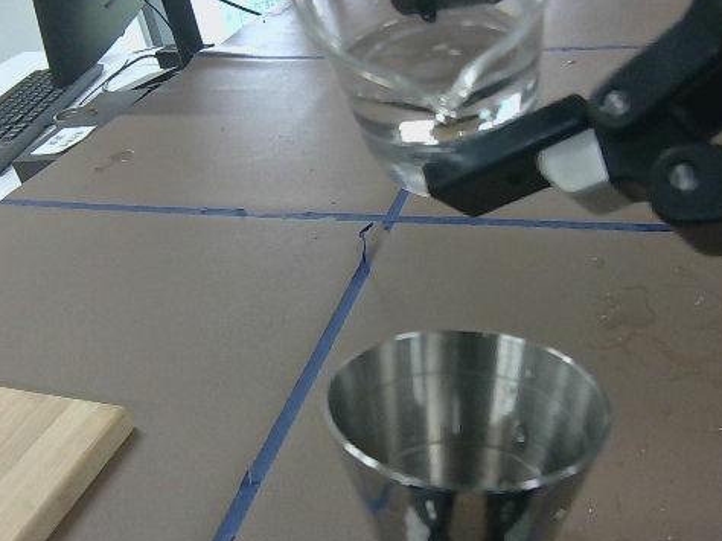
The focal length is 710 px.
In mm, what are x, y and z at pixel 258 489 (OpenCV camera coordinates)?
(-52, 112, 368)

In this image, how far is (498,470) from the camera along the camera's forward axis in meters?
0.163

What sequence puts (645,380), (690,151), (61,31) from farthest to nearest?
1. (61,31)
2. (645,380)
3. (690,151)

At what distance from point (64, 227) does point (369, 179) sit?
0.896ft

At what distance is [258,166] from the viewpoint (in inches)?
27.20

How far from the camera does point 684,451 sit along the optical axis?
34.3 centimetres

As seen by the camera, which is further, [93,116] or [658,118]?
[93,116]

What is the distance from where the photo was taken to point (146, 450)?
404mm

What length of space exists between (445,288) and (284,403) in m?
0.138

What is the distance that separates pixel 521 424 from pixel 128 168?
2.123 ft

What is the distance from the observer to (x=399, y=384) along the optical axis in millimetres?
167

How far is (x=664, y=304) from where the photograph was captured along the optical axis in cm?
43.4

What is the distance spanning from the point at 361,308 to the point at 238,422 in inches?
4.60

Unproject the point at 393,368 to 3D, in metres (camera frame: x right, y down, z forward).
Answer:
(0.008, 0.023, 0.168)

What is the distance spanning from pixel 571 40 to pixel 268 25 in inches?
19.27

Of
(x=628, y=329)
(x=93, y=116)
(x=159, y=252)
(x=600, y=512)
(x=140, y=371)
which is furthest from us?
(x=93, y=116)

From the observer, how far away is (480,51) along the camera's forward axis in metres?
0.141

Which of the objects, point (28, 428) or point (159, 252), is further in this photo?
point (159, 252)

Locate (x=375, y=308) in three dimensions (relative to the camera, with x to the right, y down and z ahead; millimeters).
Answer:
(10, 26, 478)

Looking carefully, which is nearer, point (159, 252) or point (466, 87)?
point (466, 87)

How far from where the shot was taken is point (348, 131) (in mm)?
730

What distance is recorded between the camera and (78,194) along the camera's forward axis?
696 millimetres

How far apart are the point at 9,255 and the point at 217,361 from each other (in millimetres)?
268
